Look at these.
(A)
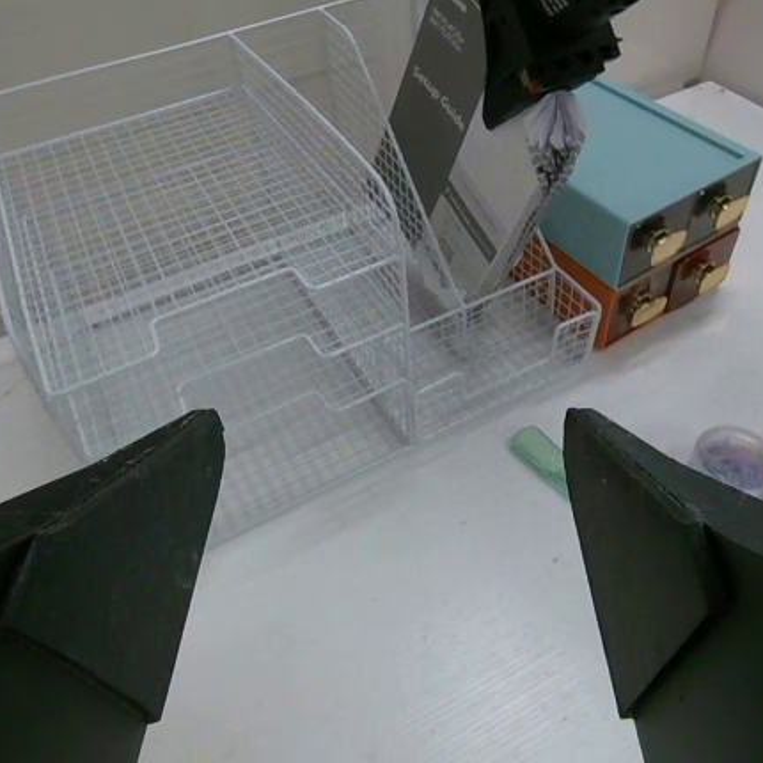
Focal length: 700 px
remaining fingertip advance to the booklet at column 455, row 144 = 38.5 cm
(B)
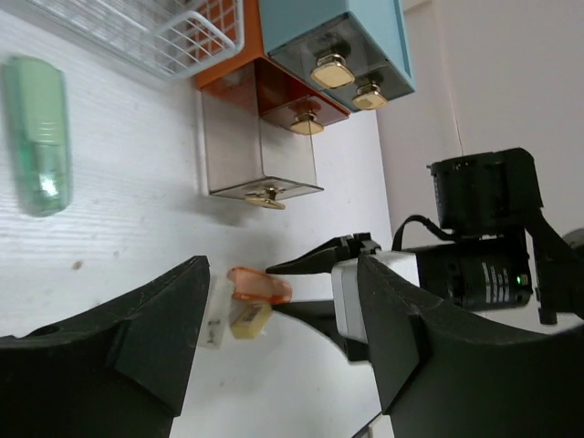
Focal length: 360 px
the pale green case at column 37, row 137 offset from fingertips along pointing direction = 7.4 cm
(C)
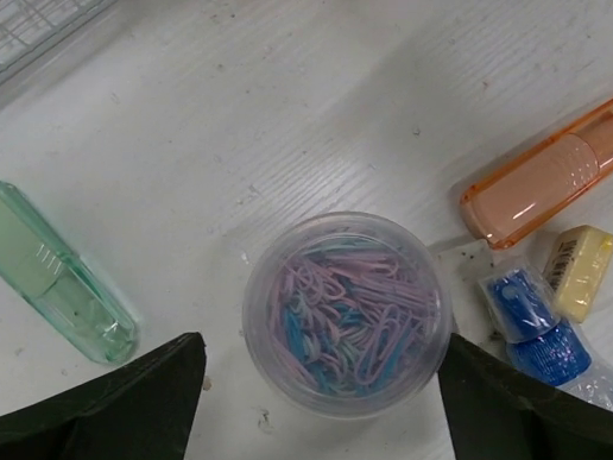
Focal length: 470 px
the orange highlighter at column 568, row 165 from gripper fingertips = 11.1 cm
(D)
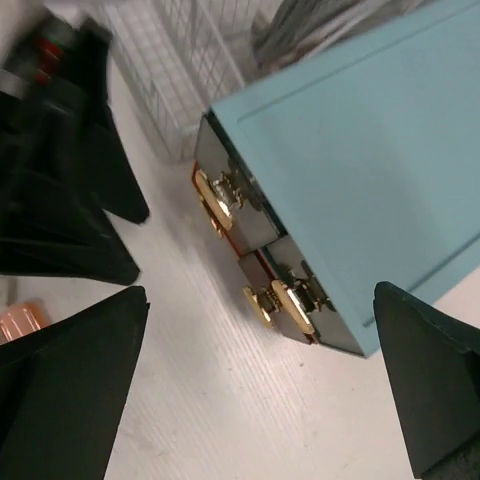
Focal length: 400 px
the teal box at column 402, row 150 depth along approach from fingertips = 11.8 cm
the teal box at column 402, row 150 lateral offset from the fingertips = Right 8.5 cm
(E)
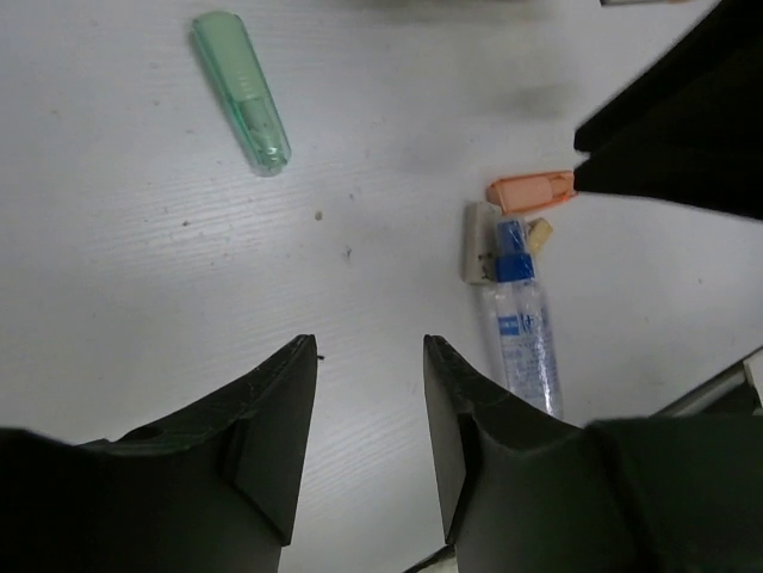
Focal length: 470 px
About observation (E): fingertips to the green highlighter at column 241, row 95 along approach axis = 15.1 cm
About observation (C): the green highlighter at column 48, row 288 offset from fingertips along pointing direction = 3.1 cm
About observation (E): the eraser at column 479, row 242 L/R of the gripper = Right
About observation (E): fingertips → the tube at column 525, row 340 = 17.0 cm
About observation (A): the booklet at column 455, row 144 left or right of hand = Right
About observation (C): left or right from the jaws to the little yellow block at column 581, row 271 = Right
